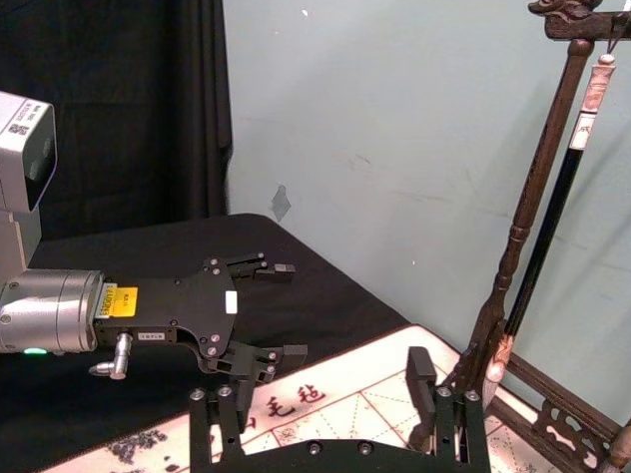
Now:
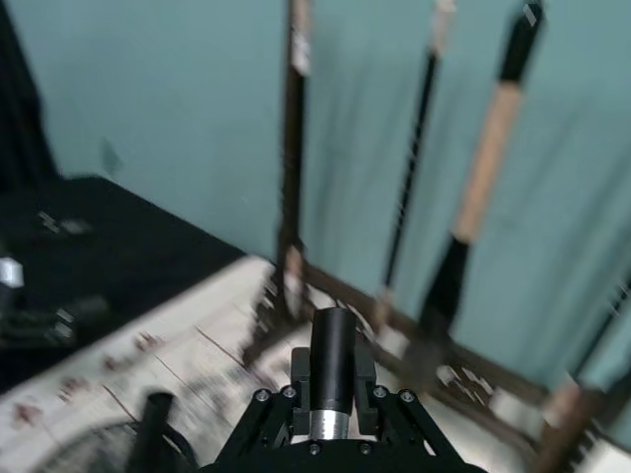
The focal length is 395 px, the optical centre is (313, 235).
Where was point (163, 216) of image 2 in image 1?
[326, 265]
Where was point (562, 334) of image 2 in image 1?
out of view
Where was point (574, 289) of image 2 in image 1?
out of view
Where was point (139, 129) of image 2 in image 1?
[318, 181]
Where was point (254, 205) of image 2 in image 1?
[425, 272]
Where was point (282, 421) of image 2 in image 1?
on the gripper
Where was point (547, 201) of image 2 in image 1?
out of view
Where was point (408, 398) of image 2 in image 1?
on the gripper
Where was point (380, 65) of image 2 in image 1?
out of view
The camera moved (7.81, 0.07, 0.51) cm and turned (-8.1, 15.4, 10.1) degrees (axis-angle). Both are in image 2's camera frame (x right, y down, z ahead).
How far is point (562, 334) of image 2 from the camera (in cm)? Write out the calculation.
Match in image 1: out of view, so can't triangulate
Estimated depth ≈ 33.4 cm
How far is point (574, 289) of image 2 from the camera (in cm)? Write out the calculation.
Match in image 1: out of view, so can't triangulate
Estimated depth ≈ 31.5 cm
